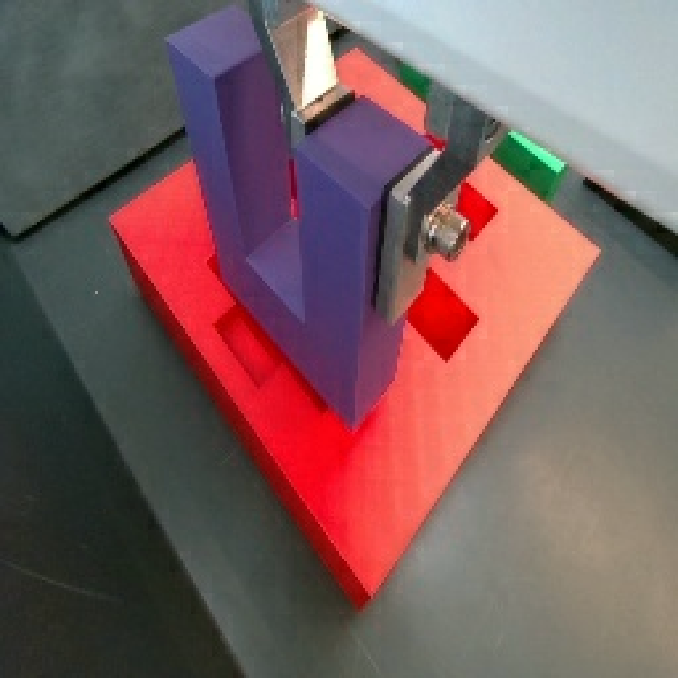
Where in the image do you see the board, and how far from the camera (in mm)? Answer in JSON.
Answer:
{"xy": [488, 332], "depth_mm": 242}

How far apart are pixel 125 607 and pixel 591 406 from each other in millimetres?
294

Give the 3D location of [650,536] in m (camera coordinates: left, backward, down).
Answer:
(-0.196, -0.252, 0.089)

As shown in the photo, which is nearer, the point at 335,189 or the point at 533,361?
the point at 335,189

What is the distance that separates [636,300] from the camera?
1.076 ft

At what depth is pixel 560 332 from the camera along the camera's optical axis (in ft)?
1.02

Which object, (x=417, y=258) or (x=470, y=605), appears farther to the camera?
(x=470, y=605)

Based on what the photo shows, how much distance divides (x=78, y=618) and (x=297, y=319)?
11.8cm

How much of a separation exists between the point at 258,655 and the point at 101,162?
12.00 inches

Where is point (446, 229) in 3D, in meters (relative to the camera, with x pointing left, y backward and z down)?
(-0.033, -0.119, -0.024)

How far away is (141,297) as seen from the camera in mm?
302

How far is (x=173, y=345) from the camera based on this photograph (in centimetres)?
28.7

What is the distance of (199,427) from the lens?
0.866ft

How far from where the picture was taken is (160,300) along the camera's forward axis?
25.0cm

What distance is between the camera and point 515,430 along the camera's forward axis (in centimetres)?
27.6

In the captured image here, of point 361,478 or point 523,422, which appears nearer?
point 361,478

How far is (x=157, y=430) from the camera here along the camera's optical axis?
261 mm

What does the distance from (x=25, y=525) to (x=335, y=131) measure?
15.2 centimetres
